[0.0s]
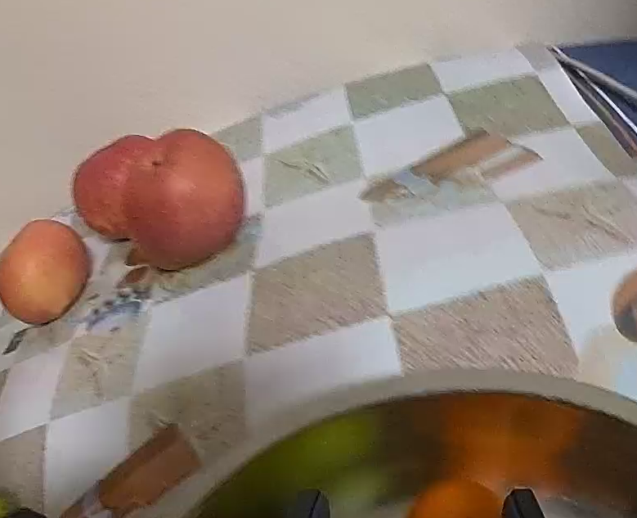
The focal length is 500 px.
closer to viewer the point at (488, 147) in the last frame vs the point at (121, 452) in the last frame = The point at (121, 452) in the last frame.
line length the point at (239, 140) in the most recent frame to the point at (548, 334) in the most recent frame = 11.2 inches.
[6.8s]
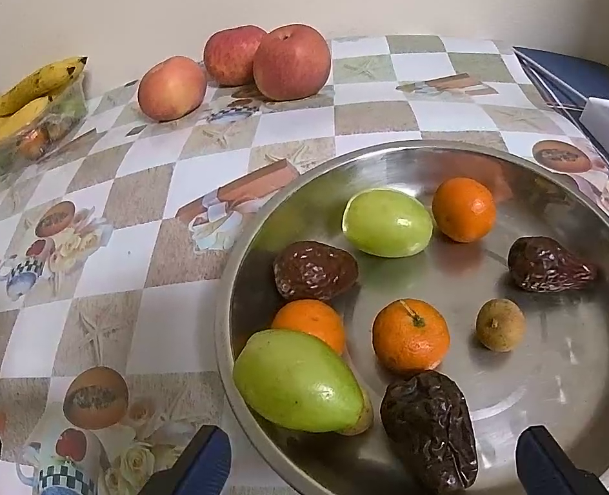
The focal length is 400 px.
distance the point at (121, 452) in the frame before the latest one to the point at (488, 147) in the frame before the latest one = 10.1 inches.
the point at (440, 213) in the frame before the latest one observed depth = 9.7 inches.
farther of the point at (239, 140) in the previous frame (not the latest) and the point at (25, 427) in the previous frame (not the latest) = The point at (239, 140) in the previous frame (not the latest).
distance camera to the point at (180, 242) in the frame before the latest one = 10.6 inches.
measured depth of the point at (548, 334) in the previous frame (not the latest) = 6.8 inches.
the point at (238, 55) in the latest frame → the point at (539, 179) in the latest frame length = 12.6 inches.
